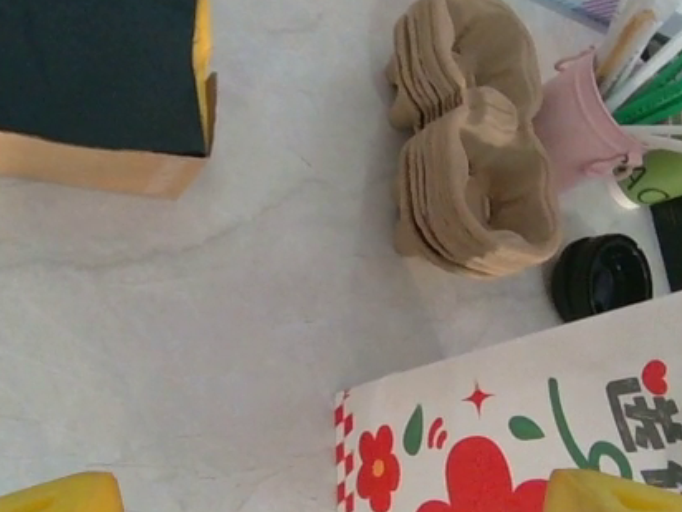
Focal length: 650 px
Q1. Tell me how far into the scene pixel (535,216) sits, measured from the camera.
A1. 45.8 cm

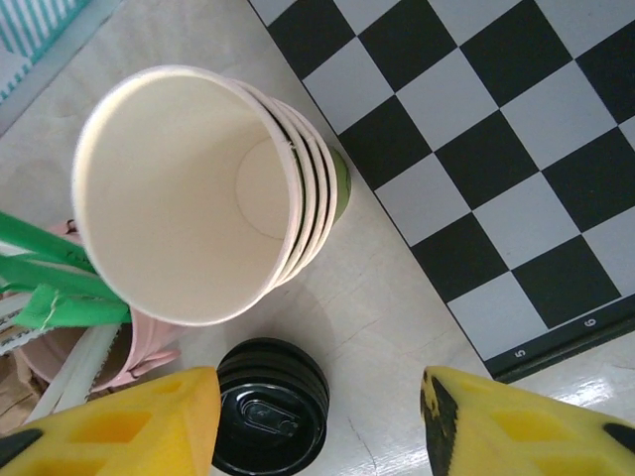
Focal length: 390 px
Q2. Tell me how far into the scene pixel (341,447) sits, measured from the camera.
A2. 31.2 cm

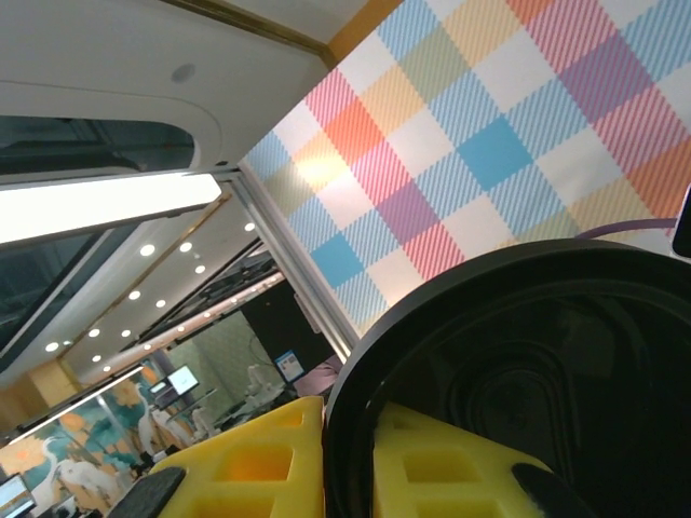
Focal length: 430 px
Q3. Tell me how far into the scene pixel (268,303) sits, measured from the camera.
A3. 96.6 cm

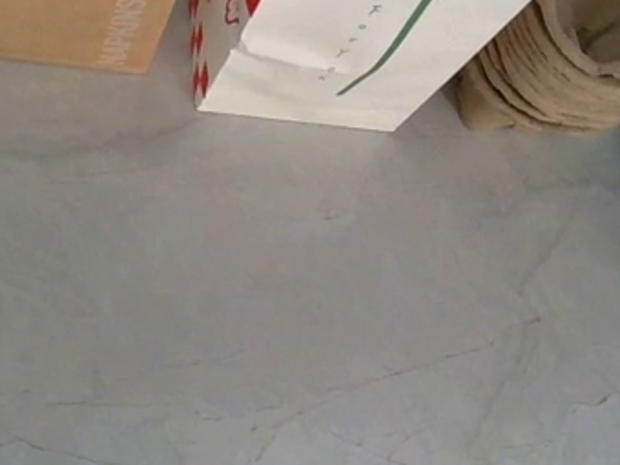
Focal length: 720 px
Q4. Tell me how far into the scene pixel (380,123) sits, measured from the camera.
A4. 38.0 cm

